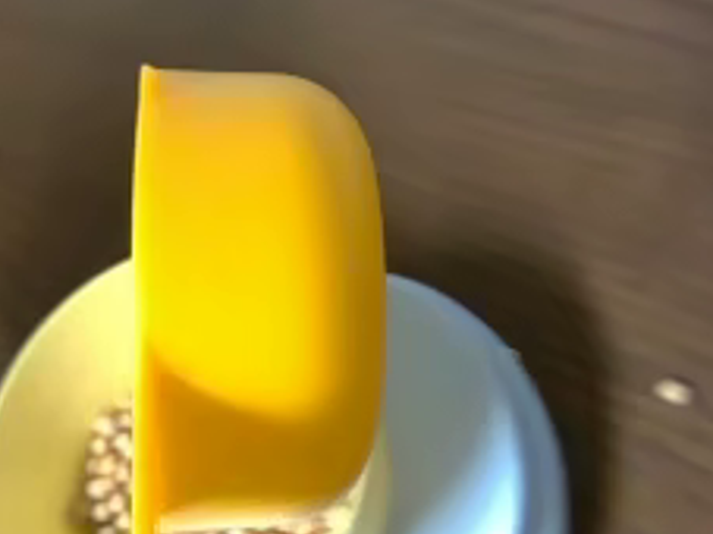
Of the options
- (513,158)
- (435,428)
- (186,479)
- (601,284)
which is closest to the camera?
(186,479)

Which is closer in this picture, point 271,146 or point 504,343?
point 271,146

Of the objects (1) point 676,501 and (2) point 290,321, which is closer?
(2) point 290,321

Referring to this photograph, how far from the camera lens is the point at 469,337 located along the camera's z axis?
0.291 meters

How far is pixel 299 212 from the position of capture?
10.9 cm

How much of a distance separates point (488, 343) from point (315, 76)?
15.0 centimetres

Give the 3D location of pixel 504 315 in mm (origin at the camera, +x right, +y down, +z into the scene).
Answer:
(43, 15, 330)

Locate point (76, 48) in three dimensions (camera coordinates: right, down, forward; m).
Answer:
(-0.130, -0.103, 0.468)

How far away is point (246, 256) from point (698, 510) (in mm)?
217

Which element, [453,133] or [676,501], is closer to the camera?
[676,501]

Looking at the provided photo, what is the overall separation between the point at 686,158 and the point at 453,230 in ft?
0.229

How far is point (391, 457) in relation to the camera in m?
0.276

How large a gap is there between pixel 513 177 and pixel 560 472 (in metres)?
0.106

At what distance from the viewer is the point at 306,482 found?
10.4 cm

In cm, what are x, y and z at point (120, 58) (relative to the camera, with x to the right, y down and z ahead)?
(-10.6, -9.4, 45.2)

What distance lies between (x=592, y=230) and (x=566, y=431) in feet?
0.209

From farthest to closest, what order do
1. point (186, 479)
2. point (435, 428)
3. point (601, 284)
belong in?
point (601, 284), point (435, 428), point (186, 479)

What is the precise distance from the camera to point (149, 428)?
0.096 metres

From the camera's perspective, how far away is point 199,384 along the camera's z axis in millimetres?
100

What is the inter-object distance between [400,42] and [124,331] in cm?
16.1

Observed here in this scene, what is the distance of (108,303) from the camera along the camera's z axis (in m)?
0.291

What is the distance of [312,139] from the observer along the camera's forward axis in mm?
115

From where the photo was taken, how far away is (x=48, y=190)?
43.4 centimetres
